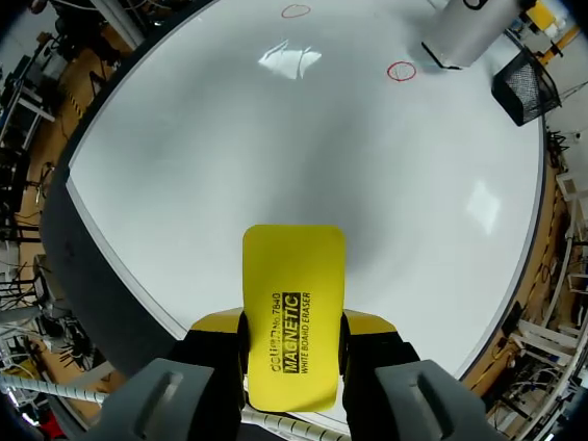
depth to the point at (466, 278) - 16.1 cm.
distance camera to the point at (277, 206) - 17.2 cm.
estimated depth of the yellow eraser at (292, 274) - 9.0 cm.
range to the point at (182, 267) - 17.1 cm.
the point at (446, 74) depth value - 17.7 cm.
